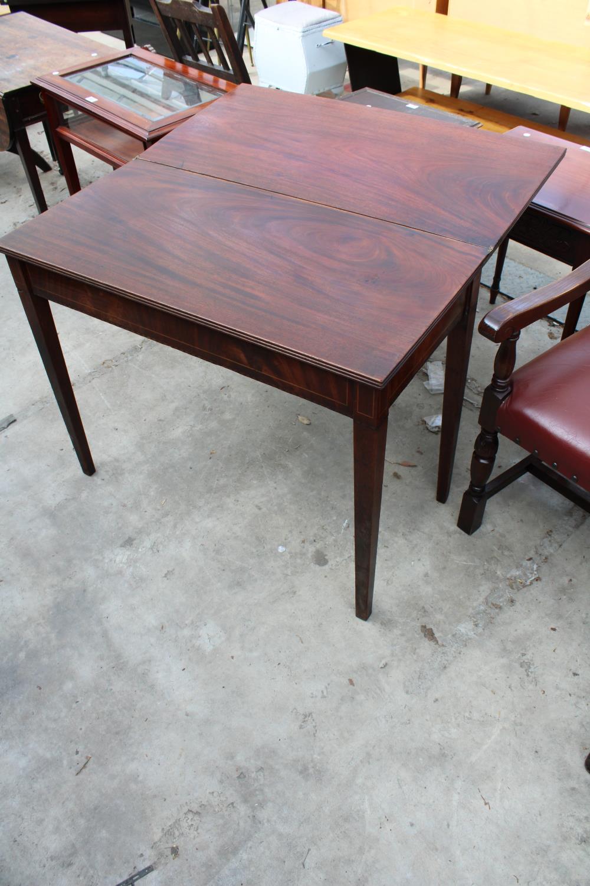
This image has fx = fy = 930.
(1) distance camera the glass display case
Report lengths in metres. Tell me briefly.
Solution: Close to 2.92 m.
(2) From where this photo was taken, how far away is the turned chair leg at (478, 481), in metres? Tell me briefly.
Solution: The depth is 2.36 m.
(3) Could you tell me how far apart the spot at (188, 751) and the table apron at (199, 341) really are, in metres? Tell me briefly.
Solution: Around 0.93 m.
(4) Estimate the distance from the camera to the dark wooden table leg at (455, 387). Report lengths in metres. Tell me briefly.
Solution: It's about 2.35 m away.
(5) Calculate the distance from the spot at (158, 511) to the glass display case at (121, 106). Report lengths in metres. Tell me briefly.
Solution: I get 1.30 m.
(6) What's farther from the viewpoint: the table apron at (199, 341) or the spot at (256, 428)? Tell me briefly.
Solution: The spot at (256, 428) sits farther back.
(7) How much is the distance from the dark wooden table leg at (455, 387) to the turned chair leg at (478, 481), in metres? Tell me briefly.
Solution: Best guess: 0.25 m.
